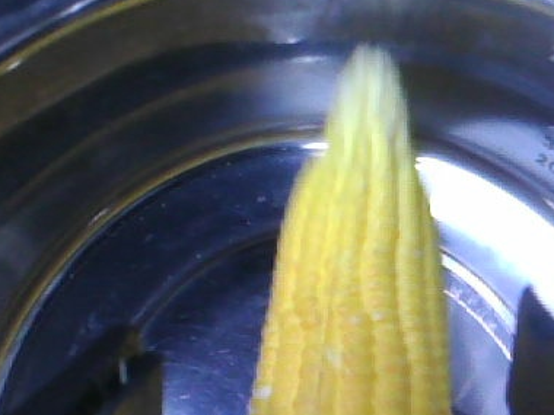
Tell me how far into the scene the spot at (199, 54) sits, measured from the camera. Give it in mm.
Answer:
193 millimeters
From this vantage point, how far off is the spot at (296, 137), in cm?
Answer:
21.9 centimeters
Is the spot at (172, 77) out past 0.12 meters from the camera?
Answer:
Yes
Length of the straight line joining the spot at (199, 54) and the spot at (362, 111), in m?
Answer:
0.049 meters
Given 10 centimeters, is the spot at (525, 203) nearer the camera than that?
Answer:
No
